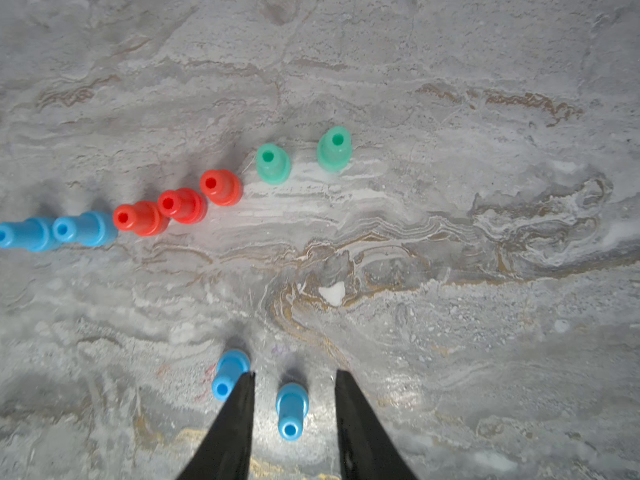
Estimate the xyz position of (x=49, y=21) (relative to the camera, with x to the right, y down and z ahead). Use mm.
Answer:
(-228, -173, 204)

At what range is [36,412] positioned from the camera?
21.6 centimetres

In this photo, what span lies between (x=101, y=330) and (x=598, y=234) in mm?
406

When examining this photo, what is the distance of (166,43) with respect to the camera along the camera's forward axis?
20.8cm

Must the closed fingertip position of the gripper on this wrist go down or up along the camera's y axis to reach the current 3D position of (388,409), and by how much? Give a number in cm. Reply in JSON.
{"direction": "down", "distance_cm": 7.9}

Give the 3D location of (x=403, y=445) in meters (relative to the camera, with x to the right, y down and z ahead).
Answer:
(0.066, 0.156, 0.229)

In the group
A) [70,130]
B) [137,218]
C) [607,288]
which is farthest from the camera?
[607,288]

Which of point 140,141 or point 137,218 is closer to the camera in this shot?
point 137,218

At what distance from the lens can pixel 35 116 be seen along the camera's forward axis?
20.6cm

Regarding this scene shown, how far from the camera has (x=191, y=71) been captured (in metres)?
0.21

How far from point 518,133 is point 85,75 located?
13.91 inches

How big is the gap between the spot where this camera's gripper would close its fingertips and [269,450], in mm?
176

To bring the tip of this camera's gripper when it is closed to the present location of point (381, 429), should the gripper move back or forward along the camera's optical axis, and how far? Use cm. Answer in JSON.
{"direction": "back", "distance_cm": 2.5}

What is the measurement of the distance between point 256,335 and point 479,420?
0.19 meters

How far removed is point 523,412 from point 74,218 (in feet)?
1.21

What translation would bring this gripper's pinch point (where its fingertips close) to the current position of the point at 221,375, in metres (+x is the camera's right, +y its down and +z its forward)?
(-0.063, 0.041, 0.092)

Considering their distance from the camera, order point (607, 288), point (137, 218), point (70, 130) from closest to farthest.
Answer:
point (137, 218)
point (70, 130)
point (607, 288)

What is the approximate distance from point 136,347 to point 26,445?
0.13 meters

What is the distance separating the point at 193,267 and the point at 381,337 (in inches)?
6.39

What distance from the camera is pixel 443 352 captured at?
22.6cm

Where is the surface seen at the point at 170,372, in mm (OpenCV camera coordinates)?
(-127, 104, 219)

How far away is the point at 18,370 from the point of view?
0.21 metres

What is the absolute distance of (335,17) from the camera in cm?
21.1

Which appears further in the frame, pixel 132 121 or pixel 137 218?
pixel 132 121

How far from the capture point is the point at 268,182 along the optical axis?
202 millimetres

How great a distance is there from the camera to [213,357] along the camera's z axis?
0.22m
